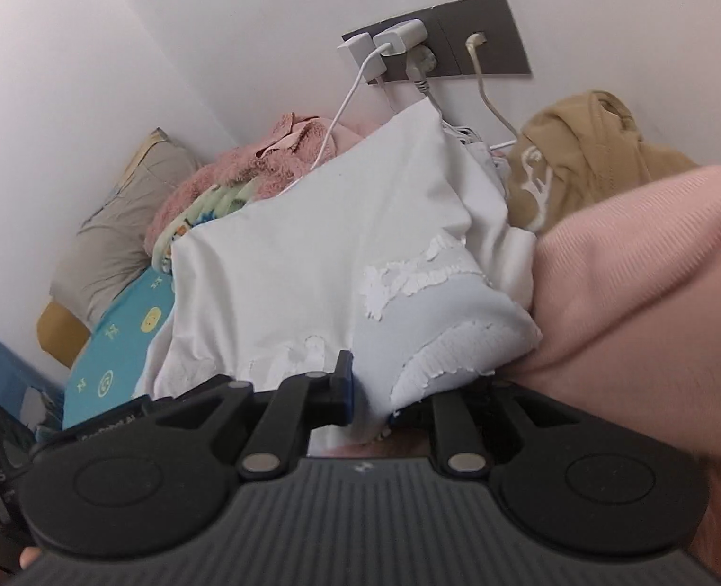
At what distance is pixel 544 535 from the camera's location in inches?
1.45

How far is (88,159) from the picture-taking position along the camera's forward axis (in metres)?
0.895

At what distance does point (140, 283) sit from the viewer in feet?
2.875

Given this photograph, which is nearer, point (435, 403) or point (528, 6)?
point (435, 403)

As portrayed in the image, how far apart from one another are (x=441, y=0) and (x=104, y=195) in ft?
4.031

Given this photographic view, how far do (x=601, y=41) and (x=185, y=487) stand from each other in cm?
34.3

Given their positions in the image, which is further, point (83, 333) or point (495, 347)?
point (83, 333)

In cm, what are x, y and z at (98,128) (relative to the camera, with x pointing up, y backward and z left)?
(56.2, -87.5, 92.0)

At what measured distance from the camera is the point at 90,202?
949mm

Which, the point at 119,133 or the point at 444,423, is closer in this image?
the point at 444,423

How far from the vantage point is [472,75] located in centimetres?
30.5

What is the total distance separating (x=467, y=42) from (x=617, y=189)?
210mm

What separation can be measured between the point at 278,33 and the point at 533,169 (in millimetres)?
523

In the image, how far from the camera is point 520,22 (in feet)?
0.698

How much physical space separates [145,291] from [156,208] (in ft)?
0.925

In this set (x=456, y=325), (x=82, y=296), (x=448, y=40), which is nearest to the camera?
(x=456, y=325)

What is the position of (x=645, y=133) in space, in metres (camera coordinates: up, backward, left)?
(0.136, -0.207, -0.247)

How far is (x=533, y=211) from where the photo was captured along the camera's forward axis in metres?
0.186

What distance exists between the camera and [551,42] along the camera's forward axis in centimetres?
21.0

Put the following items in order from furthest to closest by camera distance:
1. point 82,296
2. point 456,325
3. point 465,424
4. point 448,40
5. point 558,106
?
1. point 82,296
2. point 448,40
3. point 558,106
4. point 456,325
5. point 465,424

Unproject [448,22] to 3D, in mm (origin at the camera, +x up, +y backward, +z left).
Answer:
(264, -263, -85)

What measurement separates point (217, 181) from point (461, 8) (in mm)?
523

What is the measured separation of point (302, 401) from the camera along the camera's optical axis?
8.3 centimetres
